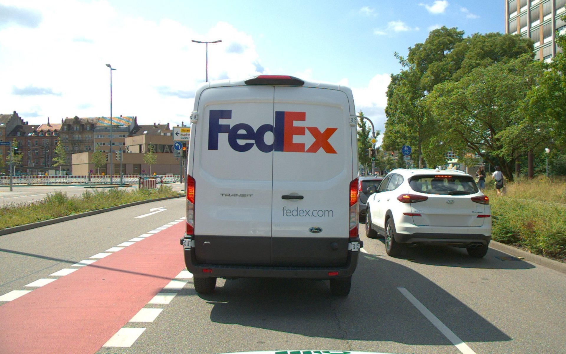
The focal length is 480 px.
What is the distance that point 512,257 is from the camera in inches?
362

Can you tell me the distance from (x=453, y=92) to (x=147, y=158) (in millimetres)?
53767

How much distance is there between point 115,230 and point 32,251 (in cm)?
344

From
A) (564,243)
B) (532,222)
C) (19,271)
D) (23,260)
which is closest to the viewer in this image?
(19,271)

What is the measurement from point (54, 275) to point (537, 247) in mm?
8631

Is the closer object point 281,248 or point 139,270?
point 281,248

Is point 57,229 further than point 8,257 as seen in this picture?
Yes

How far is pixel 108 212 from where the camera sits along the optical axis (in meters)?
17.0

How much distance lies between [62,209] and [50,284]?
9.96 m

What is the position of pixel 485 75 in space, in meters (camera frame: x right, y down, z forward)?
(13.47, -6.37, 32.45)

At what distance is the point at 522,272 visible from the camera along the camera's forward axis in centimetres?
768

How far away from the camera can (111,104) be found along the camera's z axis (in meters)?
52.4

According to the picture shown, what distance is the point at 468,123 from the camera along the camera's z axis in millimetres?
31447

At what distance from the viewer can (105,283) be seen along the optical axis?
6.63m

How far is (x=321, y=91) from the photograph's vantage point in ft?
17.4

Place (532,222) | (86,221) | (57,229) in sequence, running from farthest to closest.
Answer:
(86,221)
(57,229)
(532,222)

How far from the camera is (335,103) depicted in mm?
5298

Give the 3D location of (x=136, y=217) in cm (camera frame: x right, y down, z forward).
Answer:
(-501, 136, 1580)

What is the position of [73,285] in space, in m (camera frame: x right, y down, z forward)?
(-2.86, 1.42, 6.38)

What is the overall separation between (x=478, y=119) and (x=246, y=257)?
29.4 metres

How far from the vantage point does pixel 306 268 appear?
505cm

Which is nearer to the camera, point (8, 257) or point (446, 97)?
point (8, 257)

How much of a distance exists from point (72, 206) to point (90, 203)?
147cm
